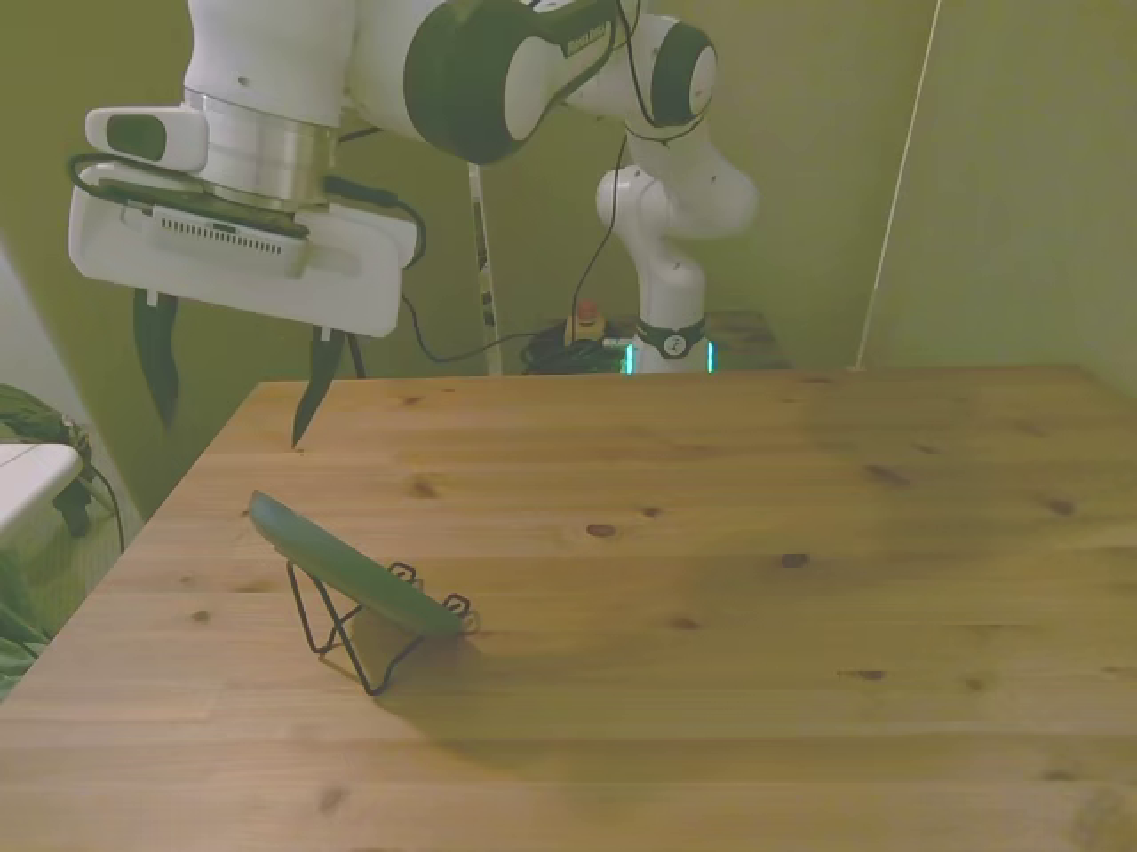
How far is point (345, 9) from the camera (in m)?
0.39
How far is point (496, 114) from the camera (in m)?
0.42
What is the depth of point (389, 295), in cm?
46.3
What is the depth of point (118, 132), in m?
0.39
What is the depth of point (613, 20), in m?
0.56
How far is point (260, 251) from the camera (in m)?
0.44
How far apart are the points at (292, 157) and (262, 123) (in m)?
0.02
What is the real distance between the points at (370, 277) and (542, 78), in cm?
16.9
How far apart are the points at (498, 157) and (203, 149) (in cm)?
17.6
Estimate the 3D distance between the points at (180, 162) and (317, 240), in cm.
8.4
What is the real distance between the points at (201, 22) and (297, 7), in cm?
5.4
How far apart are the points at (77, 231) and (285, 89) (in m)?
0.16
